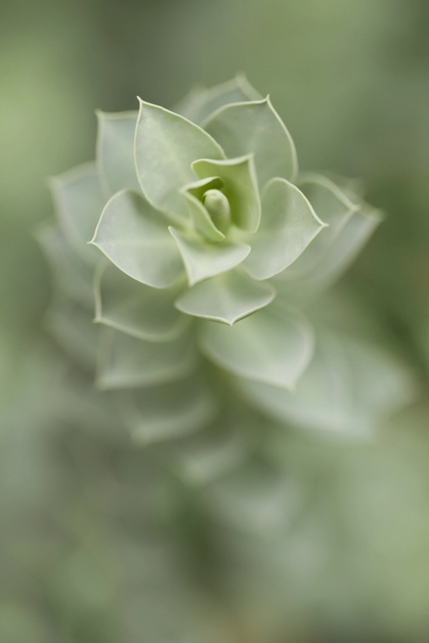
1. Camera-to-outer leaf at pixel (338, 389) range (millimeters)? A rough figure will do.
117 mm
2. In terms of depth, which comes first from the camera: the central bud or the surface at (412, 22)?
The central bud
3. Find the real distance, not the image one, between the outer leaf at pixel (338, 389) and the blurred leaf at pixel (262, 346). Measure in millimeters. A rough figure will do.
18 mm
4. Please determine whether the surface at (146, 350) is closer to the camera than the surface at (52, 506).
Yes
